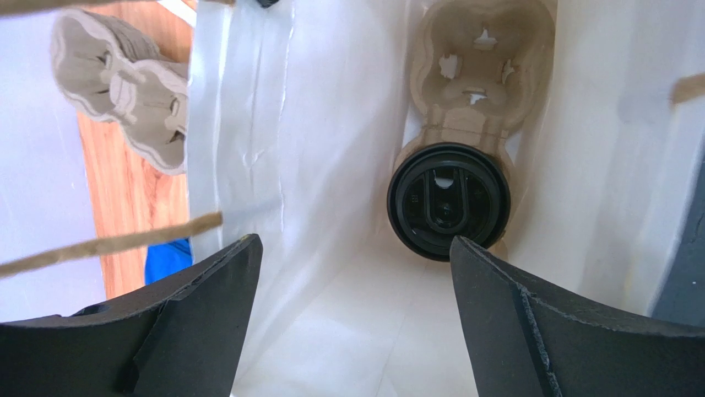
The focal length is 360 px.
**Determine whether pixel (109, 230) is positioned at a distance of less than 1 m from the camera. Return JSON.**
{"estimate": true}

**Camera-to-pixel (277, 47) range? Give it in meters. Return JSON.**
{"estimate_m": 0.145}

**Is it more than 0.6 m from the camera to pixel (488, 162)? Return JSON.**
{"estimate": false}

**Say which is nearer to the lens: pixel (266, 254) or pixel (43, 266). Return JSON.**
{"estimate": "pixel (266, 254)"}

